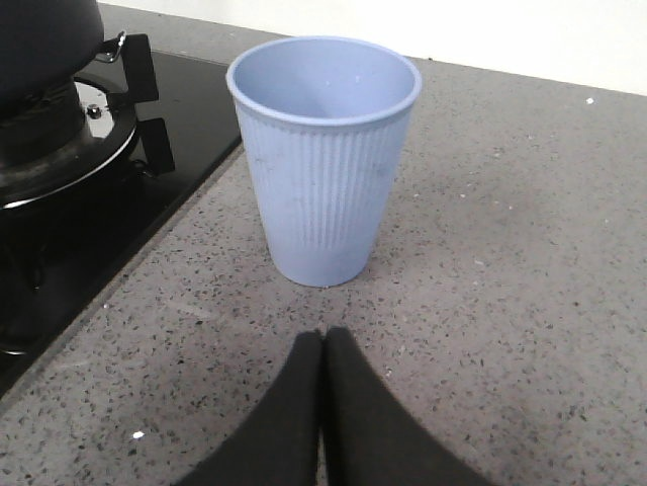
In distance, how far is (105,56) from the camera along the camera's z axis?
33.4cm

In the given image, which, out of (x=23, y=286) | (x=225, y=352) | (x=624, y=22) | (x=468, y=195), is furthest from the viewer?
(x=624, y=22)

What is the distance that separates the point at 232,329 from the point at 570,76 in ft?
1.257

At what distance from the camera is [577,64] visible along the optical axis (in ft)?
1.441

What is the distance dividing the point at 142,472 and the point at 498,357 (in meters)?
0.160

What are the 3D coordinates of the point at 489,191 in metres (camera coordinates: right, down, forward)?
(0.107, -0.027, 0.329)

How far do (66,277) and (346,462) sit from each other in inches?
9.16

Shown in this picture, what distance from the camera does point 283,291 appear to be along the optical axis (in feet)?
0.849

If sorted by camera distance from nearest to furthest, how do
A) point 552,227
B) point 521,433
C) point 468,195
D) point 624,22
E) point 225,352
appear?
point 521,433 < point 225,352 < point 552,227 < point 468,195 < point 624,22

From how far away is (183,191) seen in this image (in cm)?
31.0

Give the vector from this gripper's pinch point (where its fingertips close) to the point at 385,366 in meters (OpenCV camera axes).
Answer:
(0.026, 0.029, 0.110)

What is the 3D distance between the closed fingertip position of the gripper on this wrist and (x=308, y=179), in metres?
0.101

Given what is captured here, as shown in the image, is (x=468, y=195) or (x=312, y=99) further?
(x=468, y=195)

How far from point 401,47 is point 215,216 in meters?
0.284

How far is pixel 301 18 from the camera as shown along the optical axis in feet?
1.652

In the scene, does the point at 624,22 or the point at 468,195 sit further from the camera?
the point at 624,22

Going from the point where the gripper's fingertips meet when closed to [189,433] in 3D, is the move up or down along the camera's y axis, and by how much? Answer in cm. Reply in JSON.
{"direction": "down", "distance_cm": 4.9}

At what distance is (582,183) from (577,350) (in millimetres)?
146

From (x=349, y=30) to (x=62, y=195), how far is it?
0.318 m

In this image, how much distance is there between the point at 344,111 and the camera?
258mm

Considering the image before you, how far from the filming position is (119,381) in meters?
0.217

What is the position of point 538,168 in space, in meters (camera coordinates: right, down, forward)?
(0.148, -0.045, 0.351)

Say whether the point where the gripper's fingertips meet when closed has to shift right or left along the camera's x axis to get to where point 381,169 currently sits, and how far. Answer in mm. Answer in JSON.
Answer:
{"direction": "right", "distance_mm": 22}

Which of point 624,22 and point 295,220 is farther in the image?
point 624,22

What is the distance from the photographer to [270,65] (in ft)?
0.770

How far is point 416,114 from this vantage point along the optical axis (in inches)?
15.85

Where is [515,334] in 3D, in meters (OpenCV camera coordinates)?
(0.092, 0.050, 0.243)
